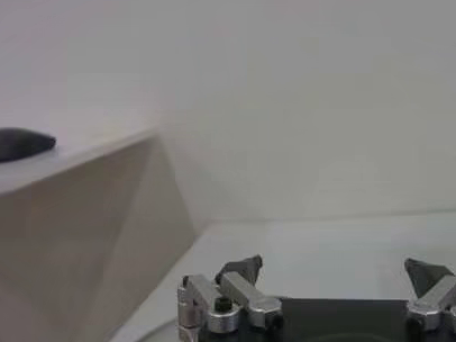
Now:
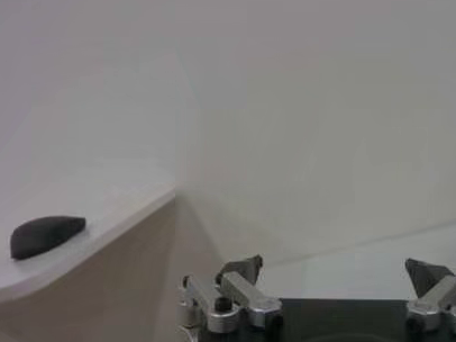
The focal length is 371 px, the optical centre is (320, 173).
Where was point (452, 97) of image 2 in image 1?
[433, 95]
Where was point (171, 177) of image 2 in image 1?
[149, 117]
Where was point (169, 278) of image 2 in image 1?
[130, 218]
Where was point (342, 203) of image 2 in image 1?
[311, 174]
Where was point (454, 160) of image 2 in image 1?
[423, 155]
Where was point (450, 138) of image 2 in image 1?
[424, 134]
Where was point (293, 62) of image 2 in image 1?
[291, 29]
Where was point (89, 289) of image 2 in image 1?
[46, 212]
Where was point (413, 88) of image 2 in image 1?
[400, 78]
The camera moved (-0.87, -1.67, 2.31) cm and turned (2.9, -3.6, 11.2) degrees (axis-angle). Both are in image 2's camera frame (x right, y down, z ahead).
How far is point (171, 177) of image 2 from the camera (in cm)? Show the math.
Match in image 1: (149, 117)
Lens distortion: small
Corrected for the turn = (149, 117) rotated by (-2.9, 3.6, -11.2) degrees = (171, 168)
Parallax in y = 168 - 177 = -9 px, too small to triangulate
Depth ≈ 68.9 cm
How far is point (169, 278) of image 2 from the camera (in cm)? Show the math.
Match in image 1: (130, 218)
Lens distortion: small
Corrected for the turn = (130, 218) rotated by (-2.9, 3.6, -11.2) degrees = (171, 269)
Parallax in y = 269 - 278 = -9 px, too small to triangulate
Depth ≈ 75.1 cm
